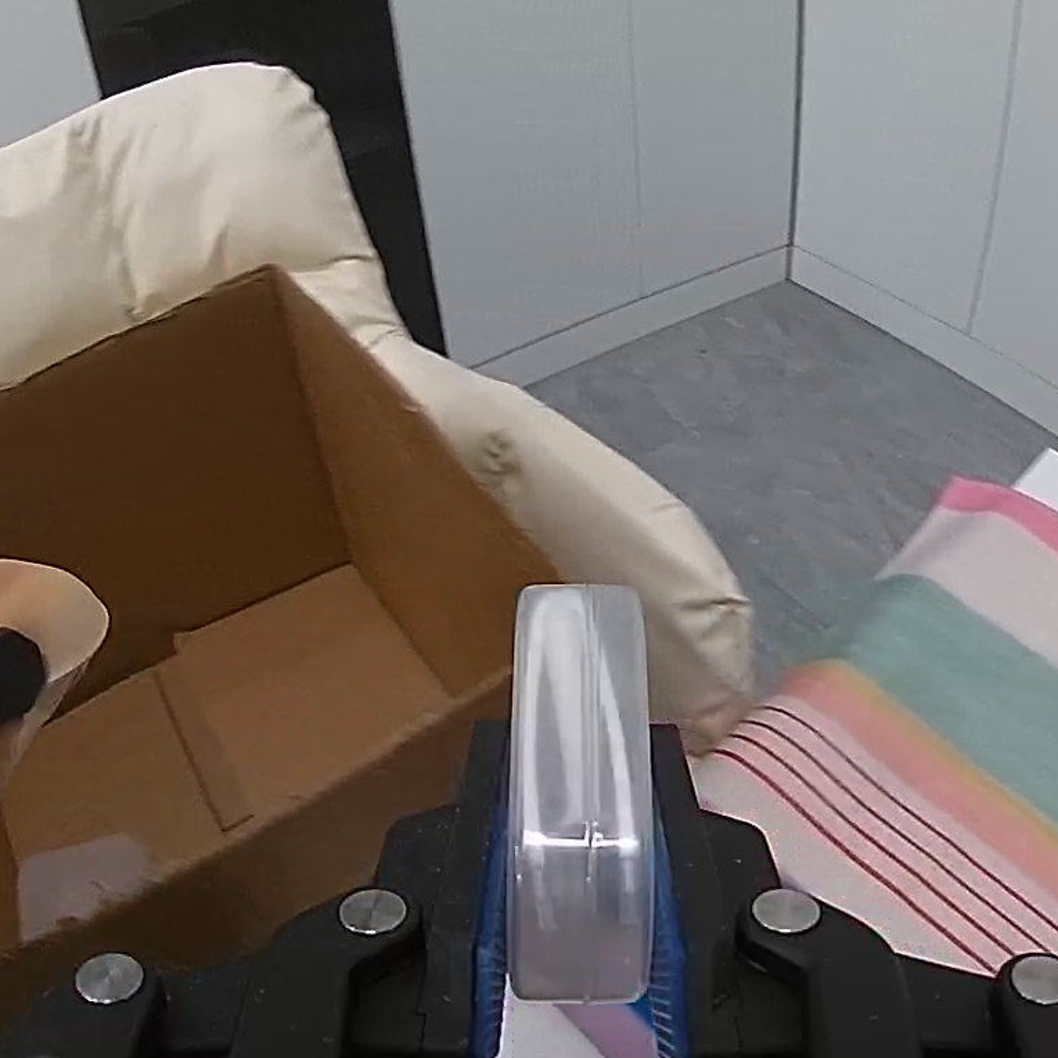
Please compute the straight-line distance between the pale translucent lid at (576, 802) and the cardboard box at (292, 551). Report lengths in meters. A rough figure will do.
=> 0.45 meters or so.
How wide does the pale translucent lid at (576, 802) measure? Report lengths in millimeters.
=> Best guess: 17 millimeters.
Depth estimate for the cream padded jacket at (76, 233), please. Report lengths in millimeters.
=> Its depth is about 499 millimeters.
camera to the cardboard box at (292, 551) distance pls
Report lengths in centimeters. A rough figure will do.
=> Around 51 centimeters.
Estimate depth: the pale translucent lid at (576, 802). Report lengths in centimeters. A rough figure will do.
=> Looks like 9 centimeters.
